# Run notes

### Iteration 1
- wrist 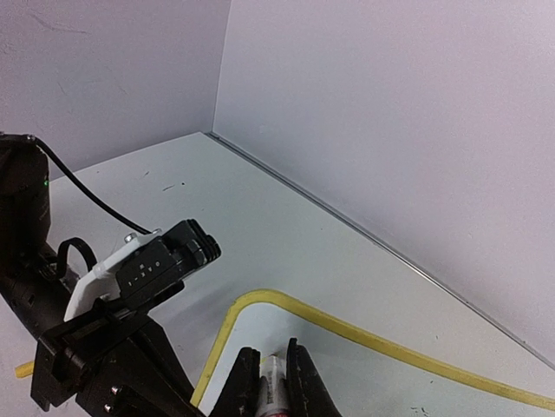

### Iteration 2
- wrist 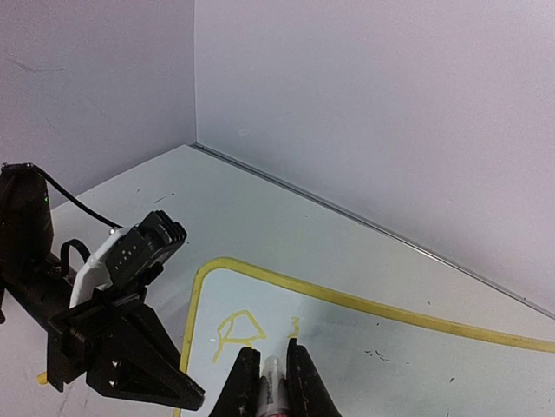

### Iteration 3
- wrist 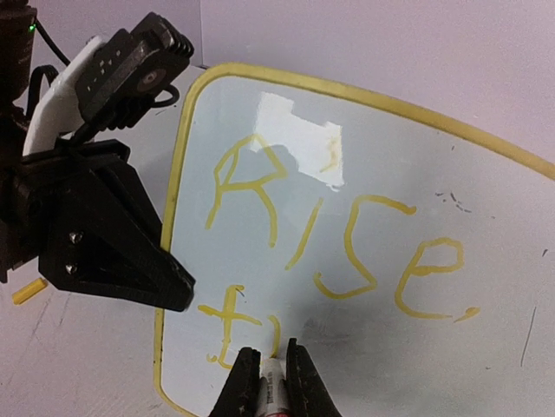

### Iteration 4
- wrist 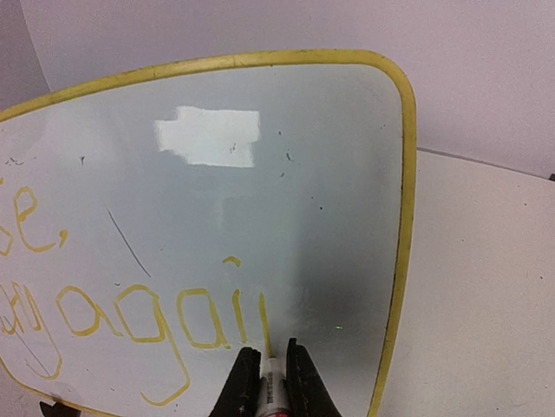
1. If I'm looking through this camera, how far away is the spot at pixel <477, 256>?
roughly 0.261 m
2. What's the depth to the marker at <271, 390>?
roughly 0.076 m
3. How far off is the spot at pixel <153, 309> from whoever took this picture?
roughly 0.129 m
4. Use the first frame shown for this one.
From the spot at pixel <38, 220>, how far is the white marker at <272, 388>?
roughly 0.168 m
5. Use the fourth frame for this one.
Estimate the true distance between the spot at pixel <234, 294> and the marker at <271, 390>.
roughly 0.053 m
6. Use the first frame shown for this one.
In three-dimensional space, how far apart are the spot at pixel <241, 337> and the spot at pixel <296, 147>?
roughly 0.494 m
